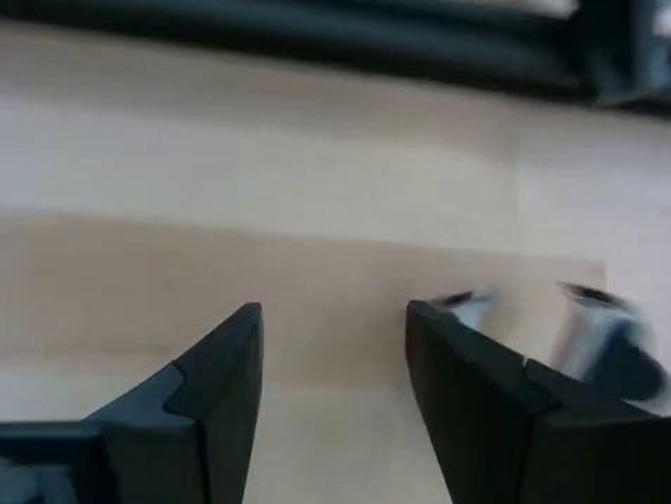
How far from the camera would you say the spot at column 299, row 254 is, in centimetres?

Maybe 13.4 centimetres.

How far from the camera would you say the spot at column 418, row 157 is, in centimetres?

Maybe 14.6 centimetres.

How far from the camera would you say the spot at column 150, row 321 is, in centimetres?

Maybe 12.2 centimetres.

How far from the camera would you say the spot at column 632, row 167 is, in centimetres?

Maybe 16.4 centimetres.

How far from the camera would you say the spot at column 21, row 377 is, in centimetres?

Maybe 11.3 centimetres.

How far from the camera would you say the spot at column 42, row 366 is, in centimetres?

Maybe 11.5 centimetres.

